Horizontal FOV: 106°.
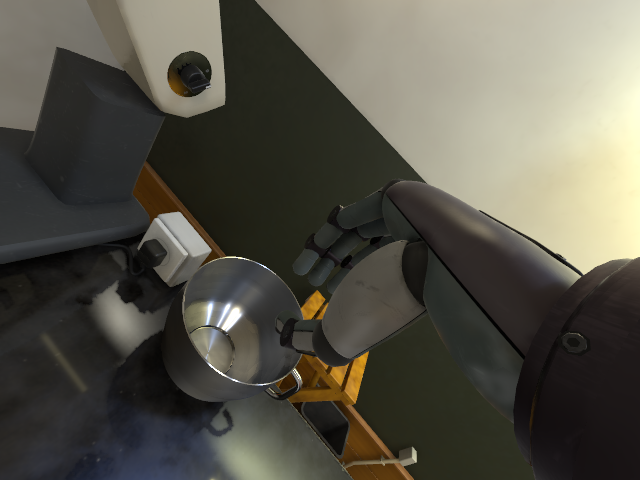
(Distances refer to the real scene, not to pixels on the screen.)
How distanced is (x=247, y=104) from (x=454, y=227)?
1056 millimetres

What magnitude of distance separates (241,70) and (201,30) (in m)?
0.713

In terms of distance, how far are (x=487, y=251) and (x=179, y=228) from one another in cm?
46.7

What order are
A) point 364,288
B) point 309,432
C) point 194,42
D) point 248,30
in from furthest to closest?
point 248,30
point 309,432
point 194,42
point 364,288

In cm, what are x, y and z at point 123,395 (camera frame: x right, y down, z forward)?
(-25.8, 20.4, 31.7)

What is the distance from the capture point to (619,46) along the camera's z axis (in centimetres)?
57.4

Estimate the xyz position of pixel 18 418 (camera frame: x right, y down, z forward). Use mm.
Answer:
(-314, 186, 252)

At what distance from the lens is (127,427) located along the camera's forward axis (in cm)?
30.1

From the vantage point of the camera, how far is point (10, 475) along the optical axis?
23.0 centimetres

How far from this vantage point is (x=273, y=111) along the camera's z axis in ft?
2.972

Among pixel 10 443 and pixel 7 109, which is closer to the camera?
pixel 10 443

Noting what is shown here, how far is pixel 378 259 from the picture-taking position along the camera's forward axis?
0.285 ft

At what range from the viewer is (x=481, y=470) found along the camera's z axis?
94.0 centimetres

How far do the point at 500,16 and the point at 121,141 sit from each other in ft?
3.045

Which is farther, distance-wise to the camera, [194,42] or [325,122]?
[325,122]

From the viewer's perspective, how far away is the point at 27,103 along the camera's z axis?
3.190 feet

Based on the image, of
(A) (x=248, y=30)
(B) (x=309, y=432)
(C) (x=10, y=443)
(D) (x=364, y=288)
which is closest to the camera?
(D) (x=364, y=288)

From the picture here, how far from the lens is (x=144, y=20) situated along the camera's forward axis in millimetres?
269

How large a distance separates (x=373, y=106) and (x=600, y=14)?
1.785ft

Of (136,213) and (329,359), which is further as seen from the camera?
(136,213)

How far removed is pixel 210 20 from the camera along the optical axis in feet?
1.035

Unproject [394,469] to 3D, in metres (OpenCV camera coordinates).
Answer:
(0.328, 1.011, 1.065)

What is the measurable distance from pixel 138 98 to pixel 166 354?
0.379 meters
